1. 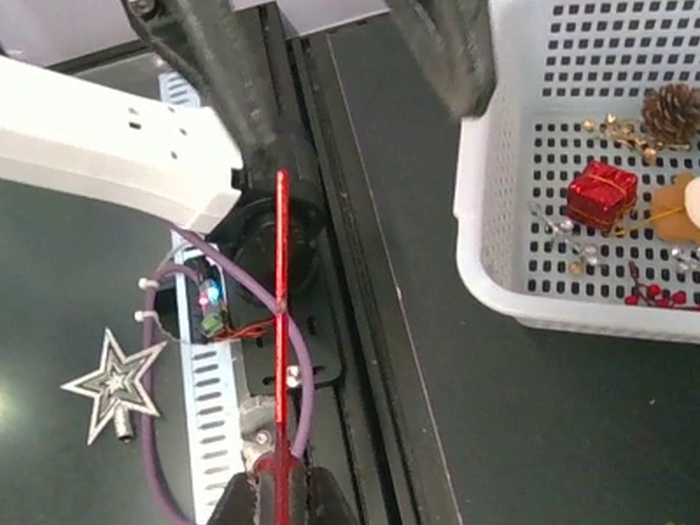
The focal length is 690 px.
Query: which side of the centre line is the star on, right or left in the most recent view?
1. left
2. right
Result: 1
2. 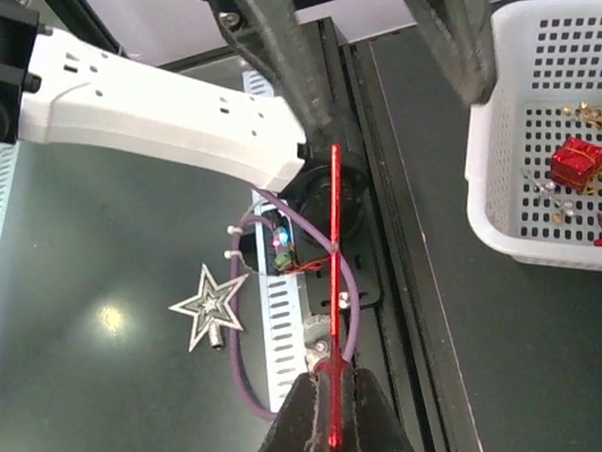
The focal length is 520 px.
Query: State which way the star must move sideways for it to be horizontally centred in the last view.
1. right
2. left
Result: 1
